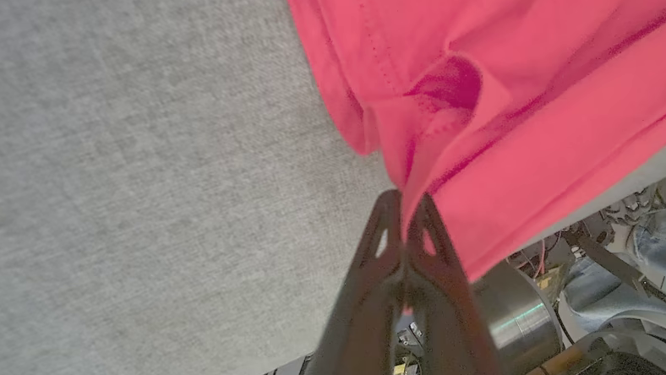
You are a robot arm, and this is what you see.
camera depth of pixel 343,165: 14.6 centimeters.
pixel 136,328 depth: 15.8 centimeters.
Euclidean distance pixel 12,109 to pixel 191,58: 4.2 centimeters.
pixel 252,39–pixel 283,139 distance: 3.2 centimeters.
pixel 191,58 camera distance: 11.2 centimeters.
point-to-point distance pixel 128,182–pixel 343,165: 6.4 centimeters.
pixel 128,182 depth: 12.5 centimeters.
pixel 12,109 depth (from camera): 10.7 centimeters.
